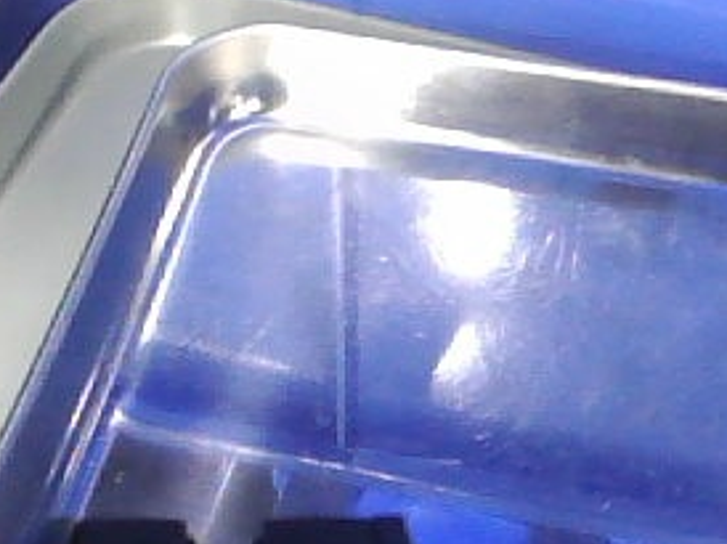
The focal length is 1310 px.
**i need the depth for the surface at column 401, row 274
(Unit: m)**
0.334 m

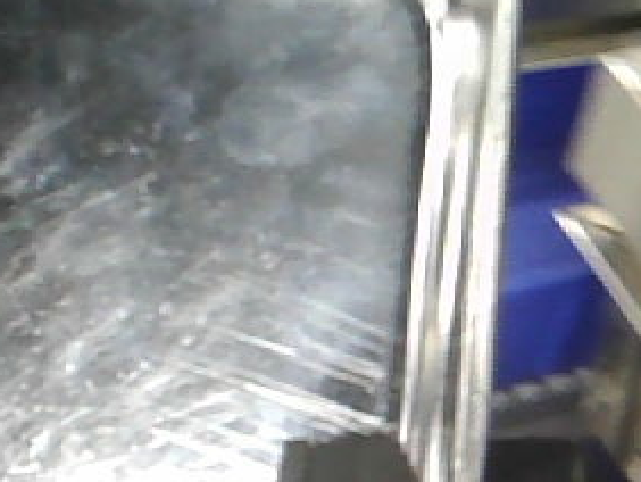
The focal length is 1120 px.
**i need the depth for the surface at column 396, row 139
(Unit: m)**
0.168 m

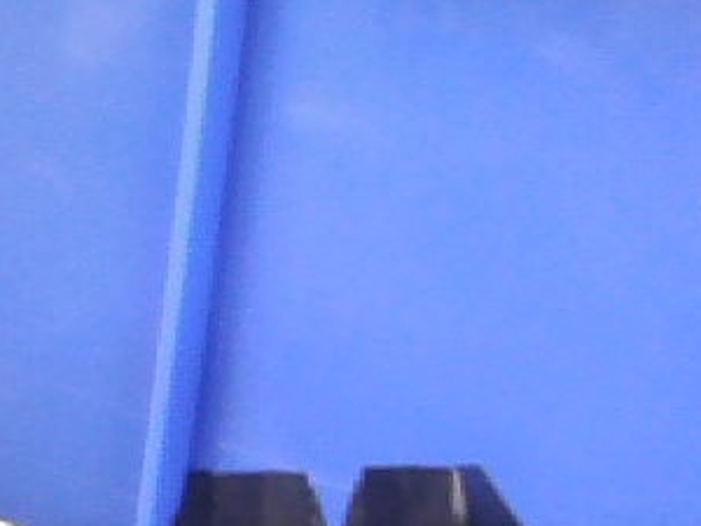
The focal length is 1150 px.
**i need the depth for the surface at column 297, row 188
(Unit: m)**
0.193 m

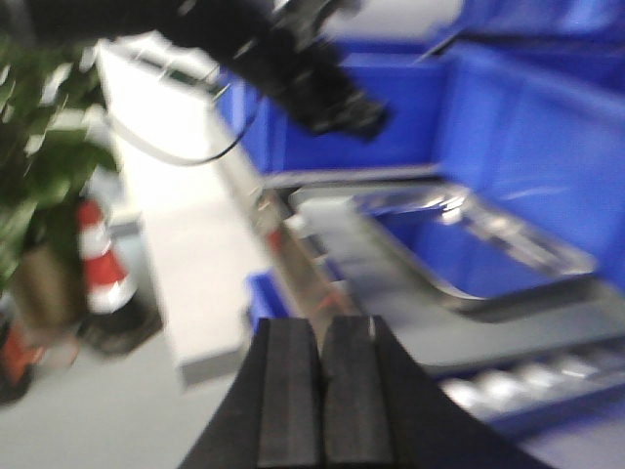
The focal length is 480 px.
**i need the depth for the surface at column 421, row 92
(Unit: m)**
0.670 m

